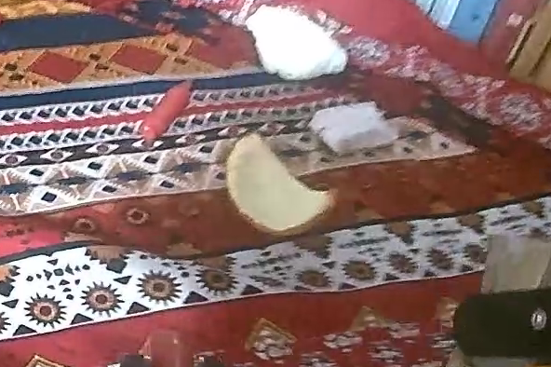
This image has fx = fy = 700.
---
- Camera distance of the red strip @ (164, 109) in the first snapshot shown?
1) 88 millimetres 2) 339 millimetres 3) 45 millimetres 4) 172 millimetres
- 2
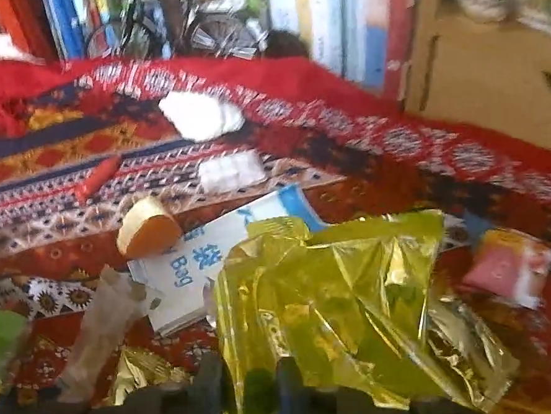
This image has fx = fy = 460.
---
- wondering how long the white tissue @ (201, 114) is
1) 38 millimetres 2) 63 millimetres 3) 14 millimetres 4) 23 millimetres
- 2
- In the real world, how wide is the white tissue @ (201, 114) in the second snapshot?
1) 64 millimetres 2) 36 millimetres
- 2
